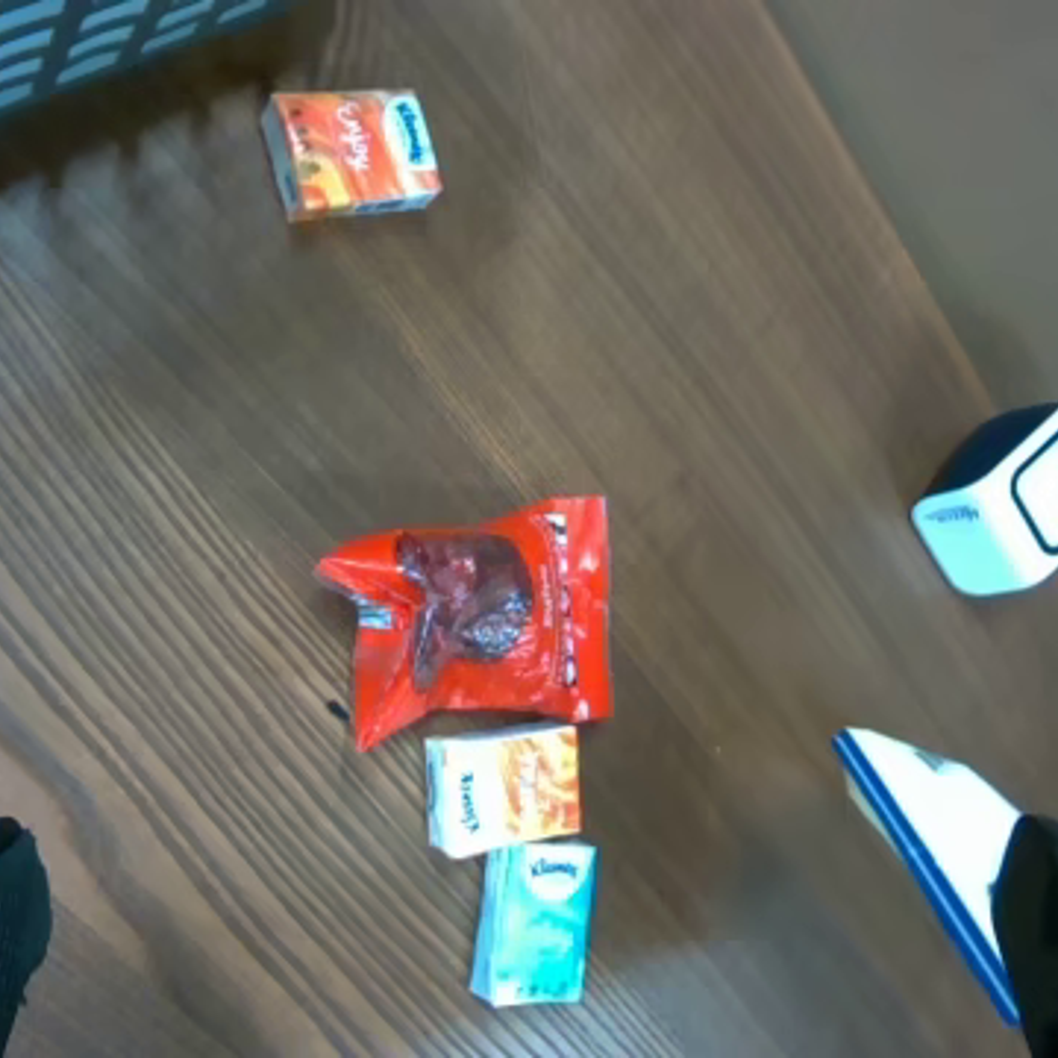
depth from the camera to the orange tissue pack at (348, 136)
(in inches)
17.2 in

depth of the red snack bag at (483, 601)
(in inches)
16.8 in

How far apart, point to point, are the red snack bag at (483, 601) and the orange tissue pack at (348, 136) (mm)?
221 mm

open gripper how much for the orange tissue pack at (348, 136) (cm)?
7.5 cm

